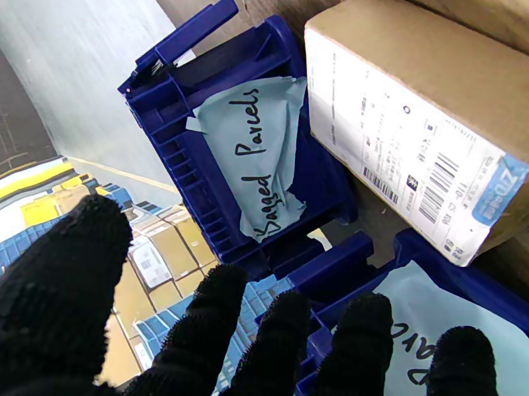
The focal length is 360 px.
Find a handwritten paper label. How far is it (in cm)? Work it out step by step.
Pixel: (245, 121)
Endpoints: (237, 86), (302, 211)
Span in the image = sqrt((302 - 237)**2 + (211 - 86)**2) = 141 px
Actual span ~ 11.9 cm
Distance from the camera = focal length * actual span / span in the image = 360 * 11.9 / 141 = 30.4 cm
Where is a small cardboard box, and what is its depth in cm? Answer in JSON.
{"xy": [463, 128], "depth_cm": 13.3}
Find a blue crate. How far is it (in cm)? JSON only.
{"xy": [166, 89], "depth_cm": 27.6}
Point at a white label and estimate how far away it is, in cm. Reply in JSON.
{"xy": [425, 162], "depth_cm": 15.9}
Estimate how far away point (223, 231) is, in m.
0.312
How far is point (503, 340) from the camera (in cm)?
19.7
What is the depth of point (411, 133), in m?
0.158
